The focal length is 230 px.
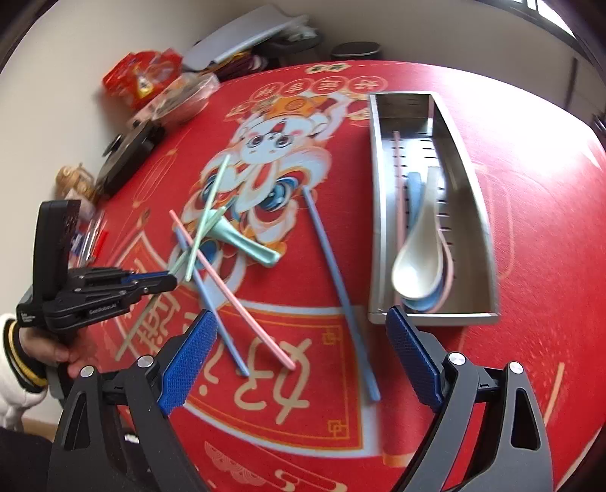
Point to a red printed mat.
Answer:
(530, 265)

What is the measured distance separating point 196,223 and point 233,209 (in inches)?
2.35

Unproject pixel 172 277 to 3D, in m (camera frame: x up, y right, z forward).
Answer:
(-0.028, -0.132, 0.219)

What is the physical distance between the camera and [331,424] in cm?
14.9

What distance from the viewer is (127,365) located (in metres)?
0.23

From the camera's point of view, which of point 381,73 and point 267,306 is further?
point 381,73

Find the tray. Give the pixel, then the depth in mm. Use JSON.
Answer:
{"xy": [378, 212], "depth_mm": 171}

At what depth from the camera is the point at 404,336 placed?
0.297 feet

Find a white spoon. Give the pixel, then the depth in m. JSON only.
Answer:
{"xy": [420, 257], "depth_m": 0.164}

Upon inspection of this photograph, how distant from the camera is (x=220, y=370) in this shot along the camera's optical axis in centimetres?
19.7

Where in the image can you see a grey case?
(242, 38)

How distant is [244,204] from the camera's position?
0.28 metres

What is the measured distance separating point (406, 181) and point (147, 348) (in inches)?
14.41

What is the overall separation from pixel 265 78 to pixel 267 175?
0.38 metres

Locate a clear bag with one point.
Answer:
(181,98)

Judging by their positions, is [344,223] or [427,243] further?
[344,223]

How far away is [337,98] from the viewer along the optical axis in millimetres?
325

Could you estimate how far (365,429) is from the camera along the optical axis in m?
0.14

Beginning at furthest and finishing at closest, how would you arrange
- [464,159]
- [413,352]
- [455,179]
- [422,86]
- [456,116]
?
[422,86], [456,116], [455,179], [464,159], [413,352]

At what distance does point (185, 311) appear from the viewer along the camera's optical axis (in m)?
0.24

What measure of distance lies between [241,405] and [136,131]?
2.261 feet

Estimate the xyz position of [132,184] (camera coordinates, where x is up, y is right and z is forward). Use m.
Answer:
(0.163, -0.405, 0.449)
